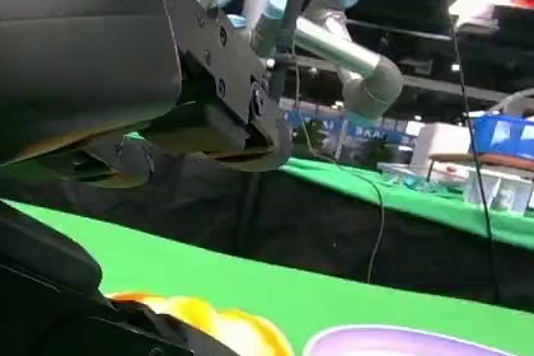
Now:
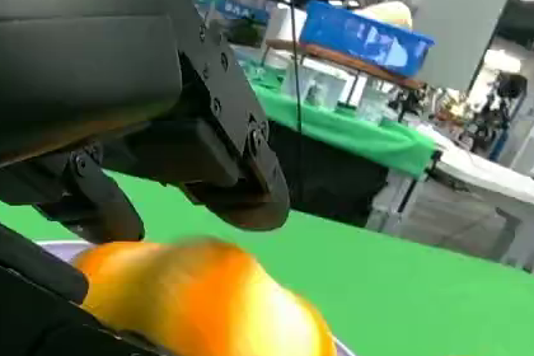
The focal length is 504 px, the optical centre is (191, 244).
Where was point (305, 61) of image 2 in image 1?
[482, 170]
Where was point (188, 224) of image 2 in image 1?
[430, 322]
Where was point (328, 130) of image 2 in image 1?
[521, 233]
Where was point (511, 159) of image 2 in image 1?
out of view
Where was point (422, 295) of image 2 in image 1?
out of view
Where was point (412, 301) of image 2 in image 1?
out of view
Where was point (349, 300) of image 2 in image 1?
out of view
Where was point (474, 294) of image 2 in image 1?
out of view
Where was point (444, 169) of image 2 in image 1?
out of view
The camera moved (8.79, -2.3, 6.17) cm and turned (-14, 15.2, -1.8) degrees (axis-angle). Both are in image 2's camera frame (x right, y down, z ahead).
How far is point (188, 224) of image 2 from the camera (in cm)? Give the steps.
Match in image 1: (430, 322)
Lens distortion: small
Without the rotation = (430, 322) rotated by (14, -15.2, 1.8) degrees = (279, 201)
Disparity in x = 279 - 188 = 91 px
Pixels from centre = 279 - 191 = 88 px
Depth = (focal length * move right - pixels from centre * move ahead) / disparity = (504 * 8.79 - 88 * 6.17) / 91 = (4430.16 - 542.96) / 91 = 3887.2 / 91 = 42.7 cm
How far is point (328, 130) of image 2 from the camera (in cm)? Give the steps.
Match in image 1: (521, 233)
Lens distortion: too large to triangulate
Depth by eye ~ 85.9 cm
